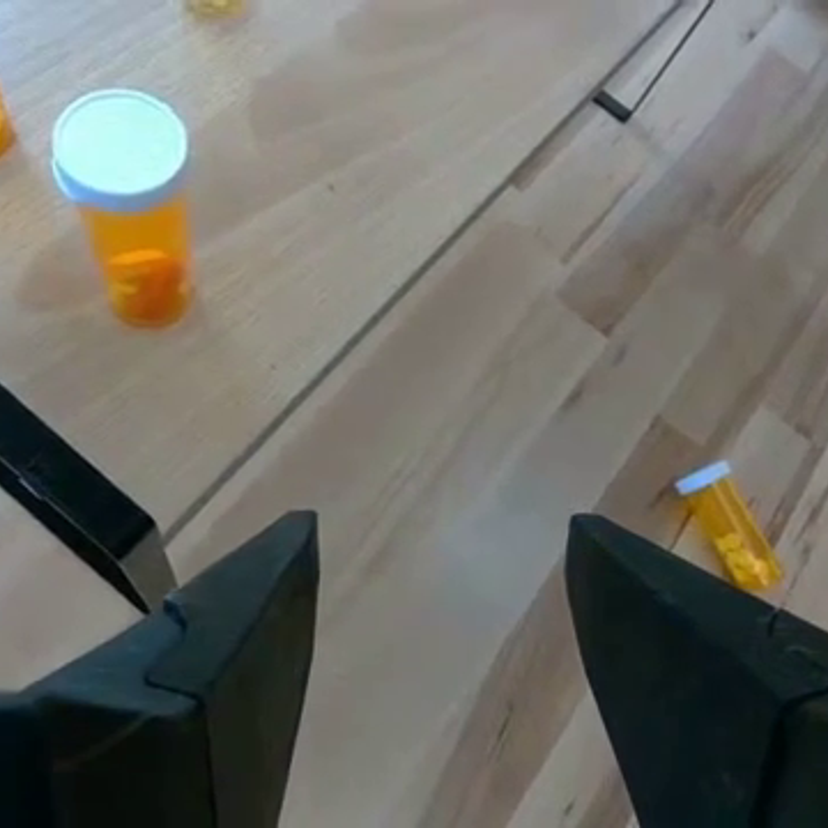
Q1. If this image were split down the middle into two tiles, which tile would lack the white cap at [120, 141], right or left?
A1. right

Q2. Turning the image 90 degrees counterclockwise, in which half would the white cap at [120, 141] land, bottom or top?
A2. bottom

